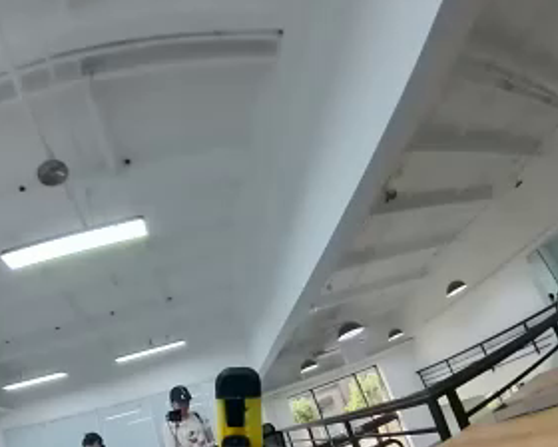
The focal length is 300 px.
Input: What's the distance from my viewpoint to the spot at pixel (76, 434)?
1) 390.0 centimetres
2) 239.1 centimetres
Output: 1
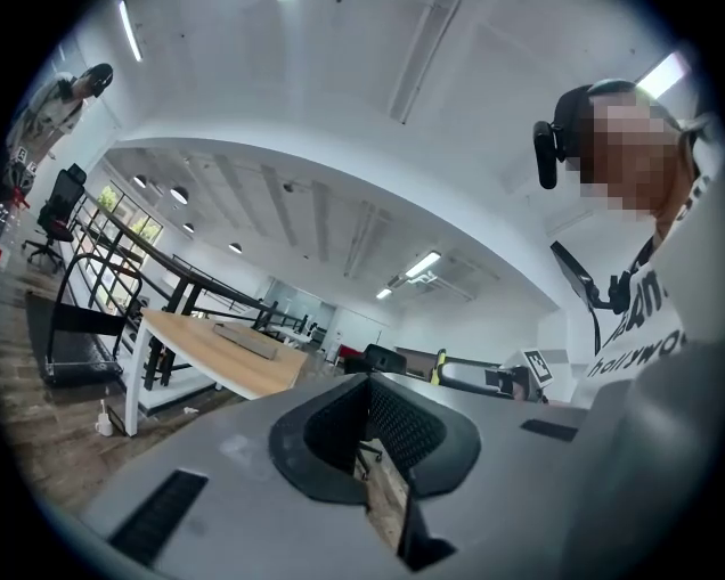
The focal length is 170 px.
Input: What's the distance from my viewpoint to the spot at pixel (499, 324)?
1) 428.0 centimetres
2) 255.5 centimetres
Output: 2
